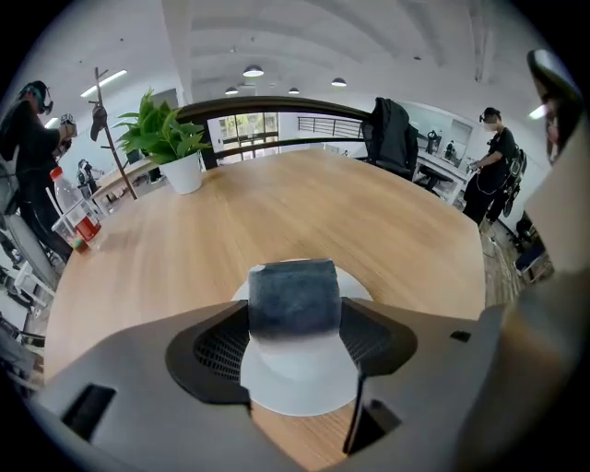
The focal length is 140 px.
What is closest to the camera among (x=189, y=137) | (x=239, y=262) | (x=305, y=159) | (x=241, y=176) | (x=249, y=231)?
(x=239, y=262)

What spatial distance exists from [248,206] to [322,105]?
844mm

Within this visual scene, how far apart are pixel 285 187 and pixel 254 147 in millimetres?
528

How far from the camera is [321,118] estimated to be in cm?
604.6

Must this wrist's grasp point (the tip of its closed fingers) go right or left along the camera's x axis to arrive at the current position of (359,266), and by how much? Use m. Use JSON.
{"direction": "right", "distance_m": 0.080}

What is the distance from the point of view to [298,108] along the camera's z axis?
0.614 meters

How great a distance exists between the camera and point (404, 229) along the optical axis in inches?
9.07

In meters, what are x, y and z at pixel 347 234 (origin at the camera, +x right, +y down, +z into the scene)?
(0.086, 0.001, 0.218)

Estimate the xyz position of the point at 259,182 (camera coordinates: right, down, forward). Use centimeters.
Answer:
(-9.5, -14.3, 36.4)

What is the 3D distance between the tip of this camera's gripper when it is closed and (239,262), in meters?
0.108

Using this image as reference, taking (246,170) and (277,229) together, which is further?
(246,170)

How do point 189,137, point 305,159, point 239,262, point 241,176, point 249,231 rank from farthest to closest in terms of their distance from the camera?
point 305,159
point 241,176
point 189,137
point 249,231
point 239,262

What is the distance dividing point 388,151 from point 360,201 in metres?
0.983

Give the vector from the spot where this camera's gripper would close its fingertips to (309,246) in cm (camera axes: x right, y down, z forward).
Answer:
(1.4, -3.5, 9.0)

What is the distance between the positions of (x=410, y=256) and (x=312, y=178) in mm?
312

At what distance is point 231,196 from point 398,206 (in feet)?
1.318

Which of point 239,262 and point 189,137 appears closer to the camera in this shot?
point 239,262

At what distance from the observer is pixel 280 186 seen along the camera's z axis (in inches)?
13.41

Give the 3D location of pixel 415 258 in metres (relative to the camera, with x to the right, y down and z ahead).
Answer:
(0.194, 0.039, 0.180)

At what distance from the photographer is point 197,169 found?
0.320m

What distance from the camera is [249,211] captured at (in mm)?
263

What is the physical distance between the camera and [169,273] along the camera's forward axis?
0.158m

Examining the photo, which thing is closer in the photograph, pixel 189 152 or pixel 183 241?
pixel 183 241

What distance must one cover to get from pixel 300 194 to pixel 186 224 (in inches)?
9.77

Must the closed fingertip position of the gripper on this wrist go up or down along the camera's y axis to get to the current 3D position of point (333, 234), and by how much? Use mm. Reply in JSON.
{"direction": "up", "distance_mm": 52}

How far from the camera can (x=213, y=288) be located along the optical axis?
15.0 cm

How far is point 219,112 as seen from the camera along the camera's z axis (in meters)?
0.454
